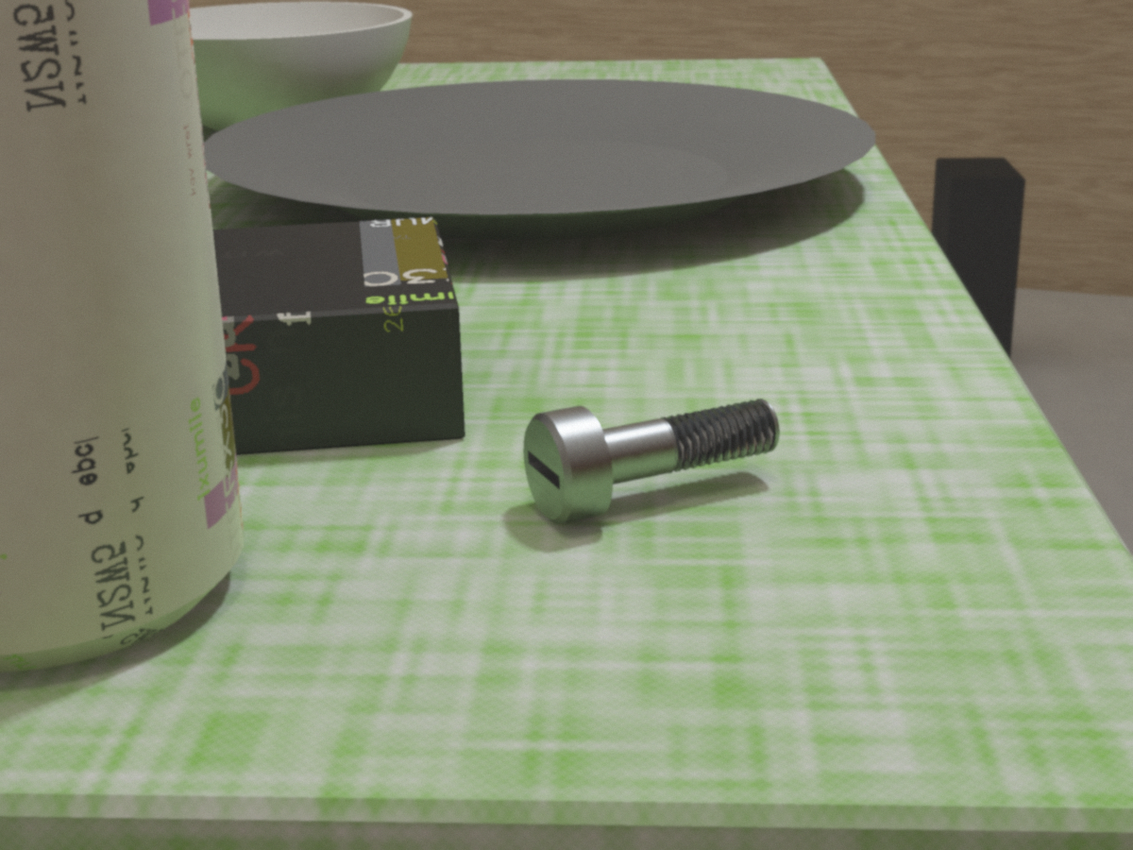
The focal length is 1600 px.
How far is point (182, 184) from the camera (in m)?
0.219
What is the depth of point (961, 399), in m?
0.321
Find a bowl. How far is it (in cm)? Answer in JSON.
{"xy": [291, 61], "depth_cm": 55.7}
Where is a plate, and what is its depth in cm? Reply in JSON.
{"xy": [538, 153], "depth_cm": 53.4}
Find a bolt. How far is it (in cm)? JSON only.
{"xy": [607, 457], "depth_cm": 26.1}
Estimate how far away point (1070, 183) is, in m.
3.081
